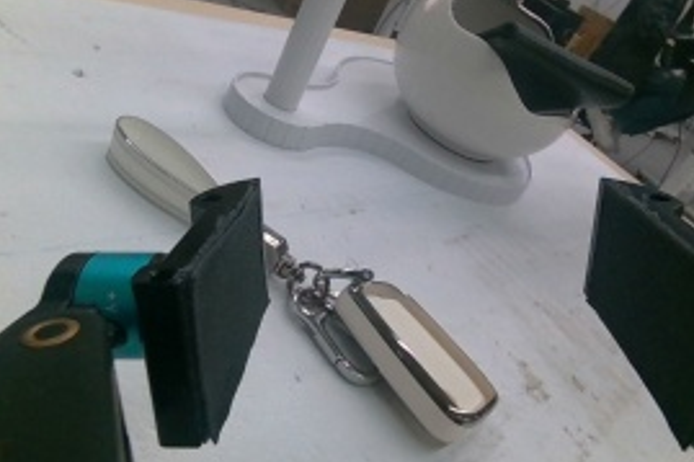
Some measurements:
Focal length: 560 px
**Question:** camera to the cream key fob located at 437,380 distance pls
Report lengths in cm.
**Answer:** 19.4cm

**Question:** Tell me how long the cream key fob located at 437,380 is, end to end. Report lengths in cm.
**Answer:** 6.5cm

